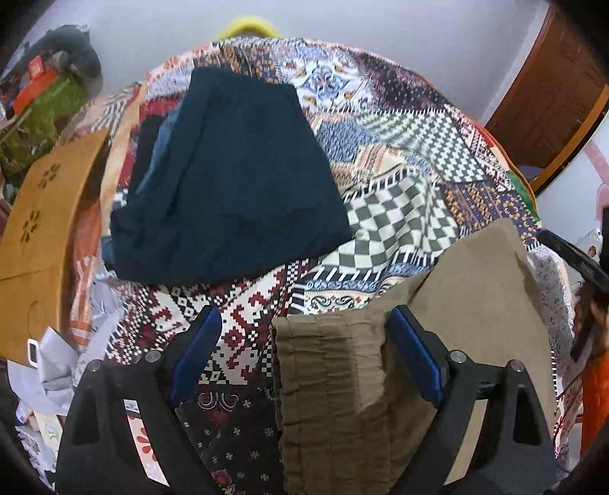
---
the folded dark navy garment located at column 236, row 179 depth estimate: 23.9 centimeters
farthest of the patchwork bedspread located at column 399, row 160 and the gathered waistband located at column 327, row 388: The patchwork bedspread
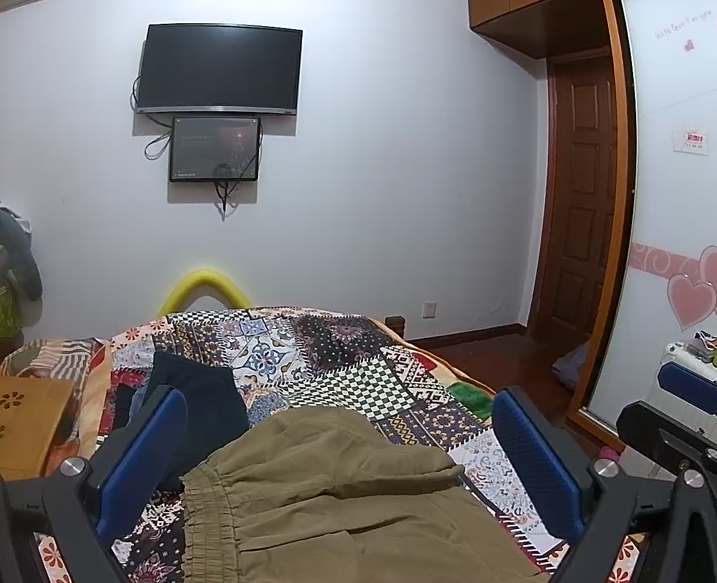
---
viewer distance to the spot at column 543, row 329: 239.0 centimeters
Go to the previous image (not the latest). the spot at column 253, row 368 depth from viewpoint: 15.5 centimeters
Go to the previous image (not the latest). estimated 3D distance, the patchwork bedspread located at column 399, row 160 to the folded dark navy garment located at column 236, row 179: 19.0 centimeters
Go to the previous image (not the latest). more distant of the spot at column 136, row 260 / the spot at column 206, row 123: The spot at column 206, row 123
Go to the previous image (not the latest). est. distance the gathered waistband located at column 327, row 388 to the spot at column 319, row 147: 28.1 centimeters
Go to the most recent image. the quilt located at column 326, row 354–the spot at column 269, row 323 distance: 19.8 centimeters
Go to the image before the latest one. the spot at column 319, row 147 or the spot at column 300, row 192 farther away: The spot at column 319, row 147
